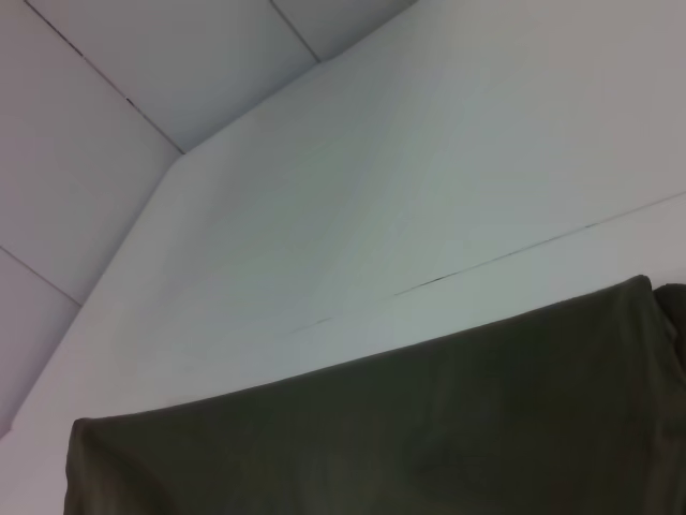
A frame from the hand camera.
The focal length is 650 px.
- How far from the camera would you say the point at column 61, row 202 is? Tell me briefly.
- Estimated at 108.9 cm.
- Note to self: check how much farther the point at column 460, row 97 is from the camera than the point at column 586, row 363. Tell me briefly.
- About 31.7 cm further away.
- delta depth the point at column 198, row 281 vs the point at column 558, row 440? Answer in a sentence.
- My estimate is 47.4 cm.
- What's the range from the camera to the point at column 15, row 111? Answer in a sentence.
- The camera is 106.2 cm from the point at column 15, row 111.
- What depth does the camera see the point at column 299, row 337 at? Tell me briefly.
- Approximately 55.0 cm.
